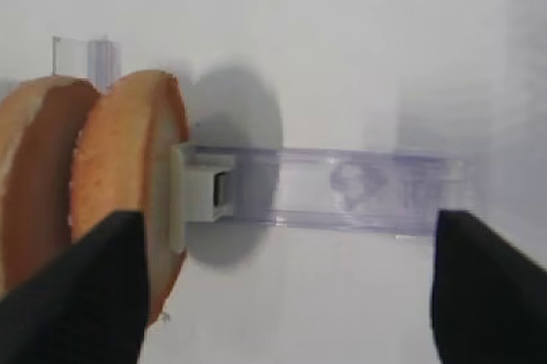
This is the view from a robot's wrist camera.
(1) How much does the wrist need to advance for the fingertips to be even with the bun halves at (x=78, y=186)?
A: 5 centimetres B: 8 centimetres
Solution: B
(2) Could you tell me how far to the left or right the bun halves at (x=78, y=186) is from the fingers?
A: 7 centimetres left B: 7 centimetres right
Solution: A
